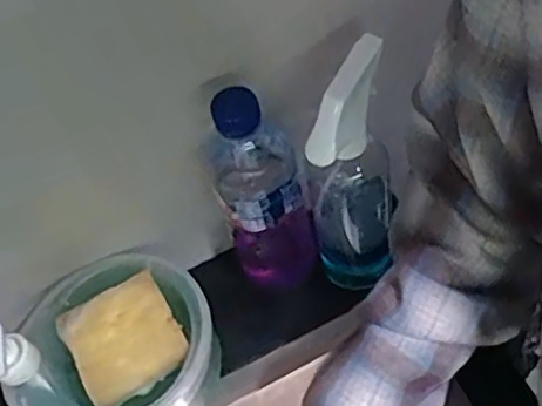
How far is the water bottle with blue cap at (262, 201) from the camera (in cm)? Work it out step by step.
Edge pixels: (234, 86), (283, 290)
Physical size ≈ 16.3 cm
Size in pixels = sqrt((283 - 234)^2 + (290 - 86)^2) = 210 px
Focal length ≈ 710 px
Depth = focal length * physical size / size in pixels = 710 * 16.3 / 210 = 55.1 cm
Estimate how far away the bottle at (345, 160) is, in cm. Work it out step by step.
Edge pixels: (349, 50), (372, 287)
Physical size ≈ 18.5 cm
Size in pixels = sqrt((372 - 349)^2 + (287 - 50)^2) = 238 px
Depth = focal length * physical size / size in pixels = 710 * 18.5 / 238 = 55.2 cm
